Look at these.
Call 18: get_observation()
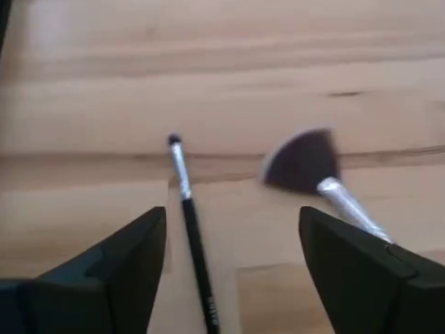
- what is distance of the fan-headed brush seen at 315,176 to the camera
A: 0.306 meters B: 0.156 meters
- B
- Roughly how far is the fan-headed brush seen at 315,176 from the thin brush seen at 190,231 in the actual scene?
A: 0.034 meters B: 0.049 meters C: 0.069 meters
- C
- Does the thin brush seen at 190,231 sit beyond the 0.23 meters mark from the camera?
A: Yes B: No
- B
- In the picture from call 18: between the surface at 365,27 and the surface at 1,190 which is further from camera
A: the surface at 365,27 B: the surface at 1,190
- A
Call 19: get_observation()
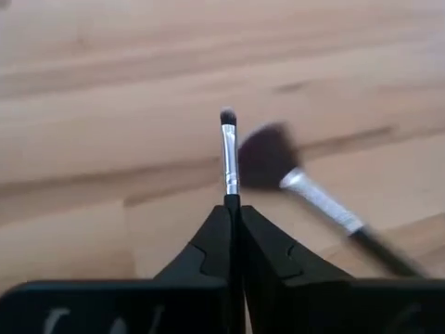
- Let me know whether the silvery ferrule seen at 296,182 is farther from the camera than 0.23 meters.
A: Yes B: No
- B
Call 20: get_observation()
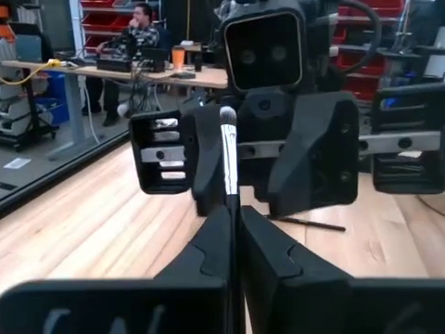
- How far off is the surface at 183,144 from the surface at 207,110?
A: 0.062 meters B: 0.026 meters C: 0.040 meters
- B
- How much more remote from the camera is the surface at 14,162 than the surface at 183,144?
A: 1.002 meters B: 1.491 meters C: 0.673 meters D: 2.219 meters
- D
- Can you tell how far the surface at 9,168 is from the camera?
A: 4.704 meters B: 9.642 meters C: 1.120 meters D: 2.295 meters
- D
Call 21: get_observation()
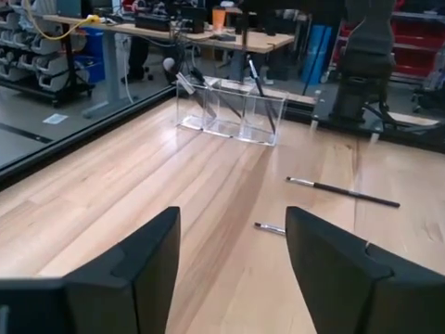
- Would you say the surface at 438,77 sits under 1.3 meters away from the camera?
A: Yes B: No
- B
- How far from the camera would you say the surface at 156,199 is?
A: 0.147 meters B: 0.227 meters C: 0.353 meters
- C
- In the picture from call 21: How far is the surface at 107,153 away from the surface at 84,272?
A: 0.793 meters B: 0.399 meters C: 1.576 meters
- B
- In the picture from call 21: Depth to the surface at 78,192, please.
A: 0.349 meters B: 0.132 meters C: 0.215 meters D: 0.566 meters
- A
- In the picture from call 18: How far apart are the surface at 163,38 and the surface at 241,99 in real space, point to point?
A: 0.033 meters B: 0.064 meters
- B
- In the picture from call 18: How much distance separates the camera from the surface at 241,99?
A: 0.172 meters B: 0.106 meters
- A
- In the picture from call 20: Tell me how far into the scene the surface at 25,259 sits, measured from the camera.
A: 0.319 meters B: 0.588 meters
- A
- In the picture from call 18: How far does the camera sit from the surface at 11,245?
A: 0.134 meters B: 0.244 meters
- A
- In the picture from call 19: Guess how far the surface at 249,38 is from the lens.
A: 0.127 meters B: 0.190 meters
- B
